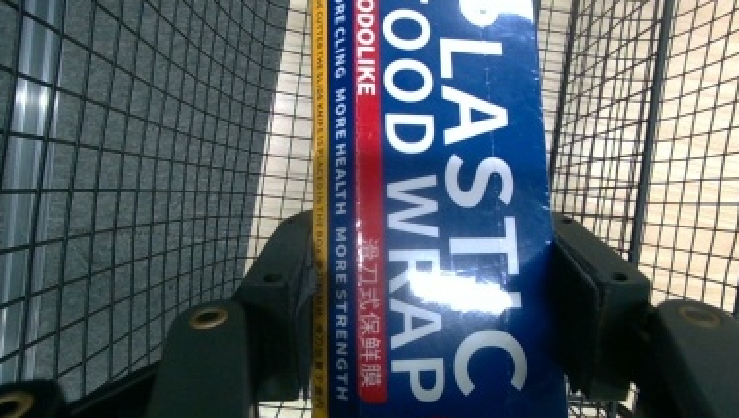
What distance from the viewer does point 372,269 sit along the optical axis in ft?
0.26

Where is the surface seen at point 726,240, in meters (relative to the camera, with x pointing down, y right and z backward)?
(0.023, 0.265, -0.301)

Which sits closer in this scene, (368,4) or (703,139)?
(368,4)

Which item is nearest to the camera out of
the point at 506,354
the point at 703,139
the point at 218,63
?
the point at 506,354

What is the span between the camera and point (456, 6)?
0.292 ft

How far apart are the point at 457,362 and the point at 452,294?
0.01 metres

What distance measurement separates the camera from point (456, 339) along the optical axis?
0.254 feet

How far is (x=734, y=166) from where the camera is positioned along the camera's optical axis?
0.30 meters

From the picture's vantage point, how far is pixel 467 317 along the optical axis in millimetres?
78

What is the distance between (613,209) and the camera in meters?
0.30

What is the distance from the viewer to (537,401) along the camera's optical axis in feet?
0.26

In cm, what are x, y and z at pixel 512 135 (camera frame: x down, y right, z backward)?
(-1.5, 2.9, -8.6)

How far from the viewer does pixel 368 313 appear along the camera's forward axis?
77 millimetres

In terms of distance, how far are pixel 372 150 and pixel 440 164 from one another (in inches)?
0.54

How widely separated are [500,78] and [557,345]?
2.16 inches

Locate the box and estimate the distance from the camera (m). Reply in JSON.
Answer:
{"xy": [448, 224], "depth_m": 0.081}

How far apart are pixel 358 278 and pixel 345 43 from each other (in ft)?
0.15

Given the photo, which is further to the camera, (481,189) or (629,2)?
(629,2)
